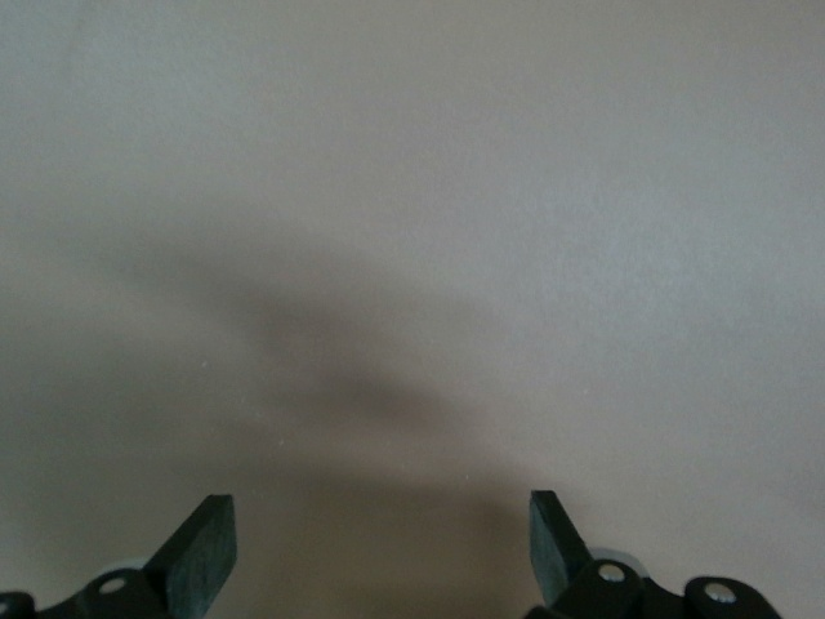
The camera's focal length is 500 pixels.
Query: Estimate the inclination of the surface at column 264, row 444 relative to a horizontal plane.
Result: 0 degrees.
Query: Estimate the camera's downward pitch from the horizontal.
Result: 83 degrees.
